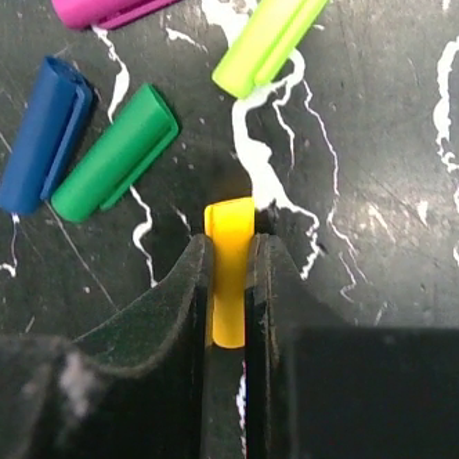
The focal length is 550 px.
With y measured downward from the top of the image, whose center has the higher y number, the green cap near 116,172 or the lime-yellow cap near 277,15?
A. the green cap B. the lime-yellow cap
A
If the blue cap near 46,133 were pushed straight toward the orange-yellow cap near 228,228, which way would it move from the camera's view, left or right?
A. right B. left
A
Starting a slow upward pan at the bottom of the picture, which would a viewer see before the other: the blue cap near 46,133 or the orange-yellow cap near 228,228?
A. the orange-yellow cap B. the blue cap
A
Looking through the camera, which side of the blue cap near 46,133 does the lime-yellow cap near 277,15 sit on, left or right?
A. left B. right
B
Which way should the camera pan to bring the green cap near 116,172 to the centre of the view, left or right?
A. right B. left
B
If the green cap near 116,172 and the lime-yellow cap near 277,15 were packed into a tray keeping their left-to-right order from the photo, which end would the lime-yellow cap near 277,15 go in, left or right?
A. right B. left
A
